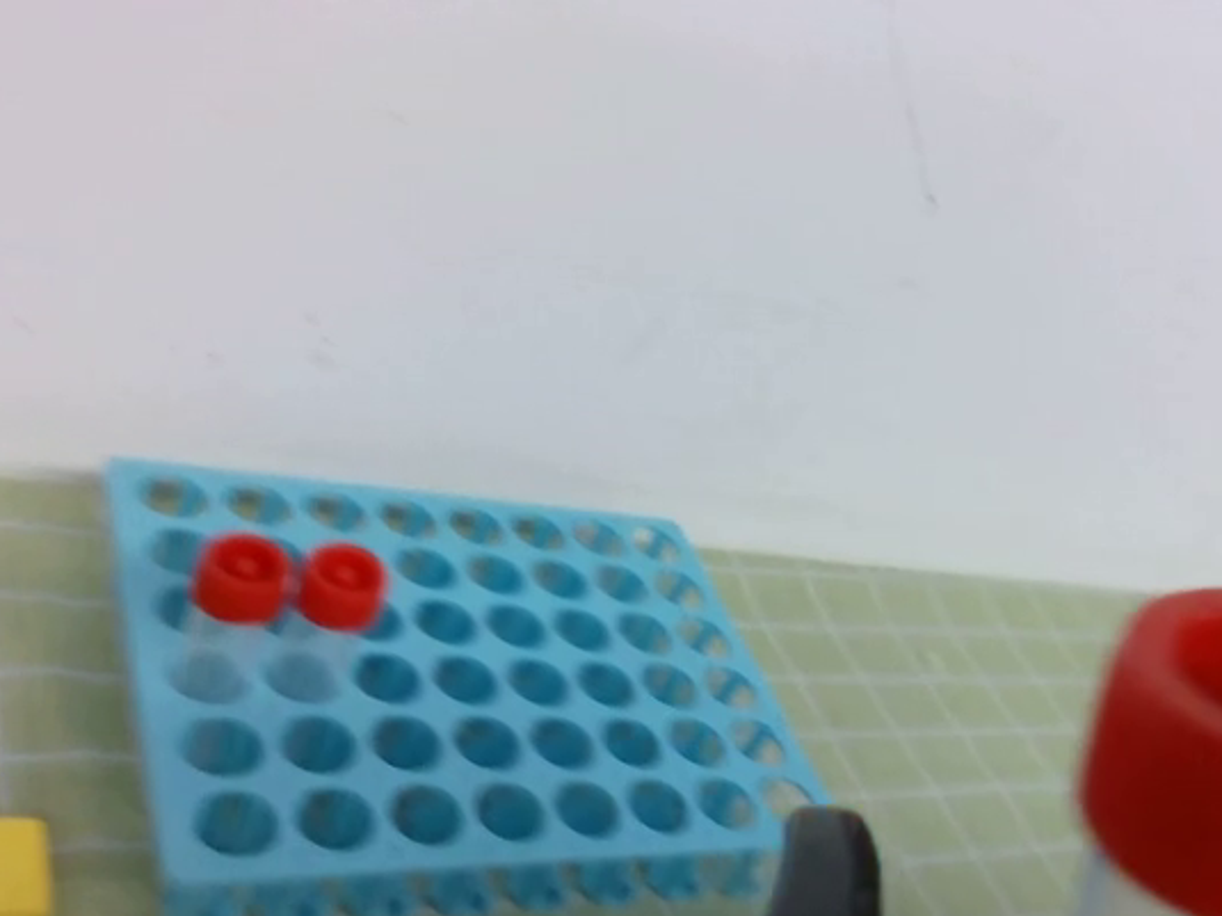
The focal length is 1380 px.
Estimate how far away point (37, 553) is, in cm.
56.9
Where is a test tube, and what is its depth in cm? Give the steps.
Location: (243, 569)
Opposite edges: (210, 702), (252, 536)
Size in pixels = √((252 − 210)² + (702 − 536)²) = 171 px
Real size ≈ 6.2 cm
Distance from the camera = focal length × real size ÷ size in pixels = 1380 × 6.2 ÷ 171 = 50.0 cm
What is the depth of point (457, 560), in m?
0.610
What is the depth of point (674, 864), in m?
0.569
